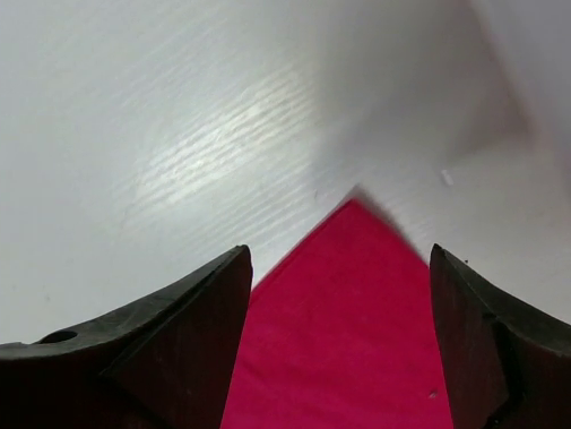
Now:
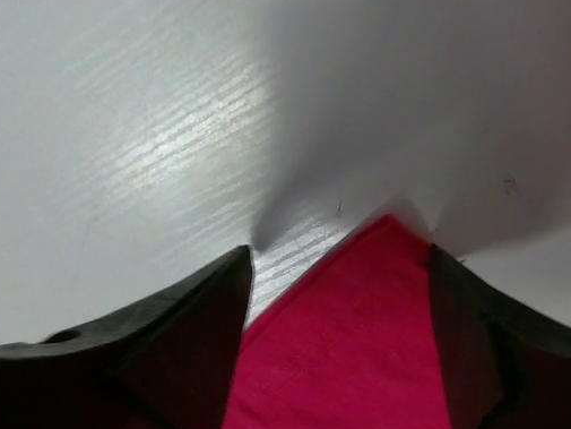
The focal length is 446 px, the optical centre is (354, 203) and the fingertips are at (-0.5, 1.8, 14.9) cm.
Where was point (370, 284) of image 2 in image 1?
[342, 256]
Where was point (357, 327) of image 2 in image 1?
[335, 293]
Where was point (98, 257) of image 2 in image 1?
[132, 237]
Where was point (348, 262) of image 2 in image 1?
[324, 238]
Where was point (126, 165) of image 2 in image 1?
[155, 165]
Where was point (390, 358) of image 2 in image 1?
[363, 320]
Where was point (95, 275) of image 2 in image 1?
[129, 252]
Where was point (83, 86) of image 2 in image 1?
[124, 106]
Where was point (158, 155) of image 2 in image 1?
[180, 157]
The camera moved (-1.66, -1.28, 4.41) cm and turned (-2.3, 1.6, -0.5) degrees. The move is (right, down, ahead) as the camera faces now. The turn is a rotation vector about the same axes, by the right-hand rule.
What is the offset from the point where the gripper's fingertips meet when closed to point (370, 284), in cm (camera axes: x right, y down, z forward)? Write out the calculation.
In image 1: (342, 256)
Lens distortion: small
Corrected for the turn = (342, 256) rotated by (2.3, -1.6, 0.5) degrees = (329, 238)
Shift in y = 238 - 284 = -46 px
Pixels from centre = 238 - 203 = 35 px
Depth = (focal length · move down - pixels from centre · move ahead) / shift = (446 · (-1.28) - 35 · 4.41) / (-46) = (-570.88 - 154.35) / (-46) = -725.23 / (-46) = 15.8 cm
Right of the camera = (x - centre x) · depth / focal length = (370 - 354) · 15.8 / 446 = 0.6 cm
Down from the camera = (y - centre y) · depth / focal length = (284 - 203) · 15.8 / 446 = 2.9 cm
Offset = (right, down, depth) - fingertips = (0.6, 2.9, 15.8) - (-0.5, 1.8, 14.9) = (1.1, 1.1, 0.9) cm
Would closing now pinch that exact spot? maybe
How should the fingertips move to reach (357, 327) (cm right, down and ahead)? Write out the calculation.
In image 1: (335, 293)
Lens distortion: small
Corrected for the turn = (335, 293) rotated by (2.3, -1.6, 0.5) degrees = (322, 274)
Shift in y = 274 - 327 = -53 px
Pixels from centre = 274 - 203 = 71 px
Depth = (focal length · move down - pixels from centre · move ahead) / shift = (446 · (-1.28) - 71 · 4.41) / (-53) = (-570.88 - 313.11) / (-53) = -883.99 / (-53) = 16.7 cm
Right of the camera = (x - centre x) · depth / focal length = (357 - 354) · 16.7 / 446 = 0.1 cm
Down from the camera = (y - centre y) · depth / focal length = (327 - 203) · 16.7 / 446 = 4.6 cm
Offset = (right, down, depth) - fingertips = (0.1, 4.6, 16.7) - (-0.5, 1.8, 14.9) = (0.6, 2.8, 1.8) cm
Would closing now pinch that exact spot? no
